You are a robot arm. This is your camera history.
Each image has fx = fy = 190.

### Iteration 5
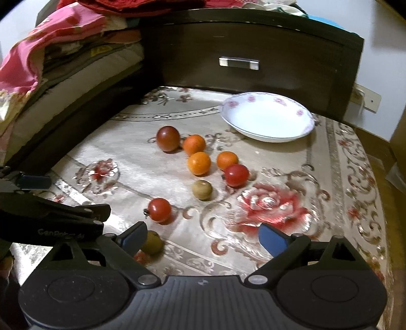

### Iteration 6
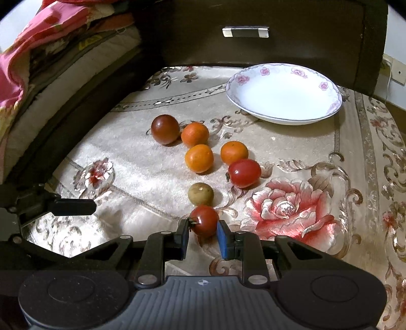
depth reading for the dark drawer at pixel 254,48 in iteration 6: 29.8 centimeters.
